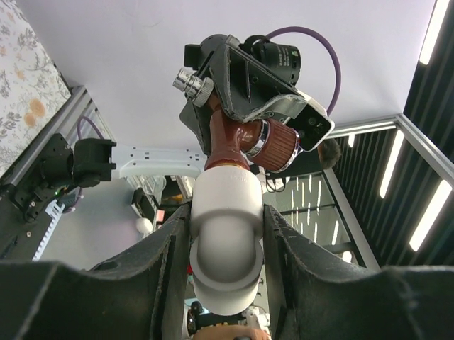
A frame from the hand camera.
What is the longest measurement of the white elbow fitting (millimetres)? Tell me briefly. Around 70 millimeters long.
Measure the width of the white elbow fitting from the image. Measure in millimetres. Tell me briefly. 29 millimeters
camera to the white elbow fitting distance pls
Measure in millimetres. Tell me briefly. Close to 117 millimeters.
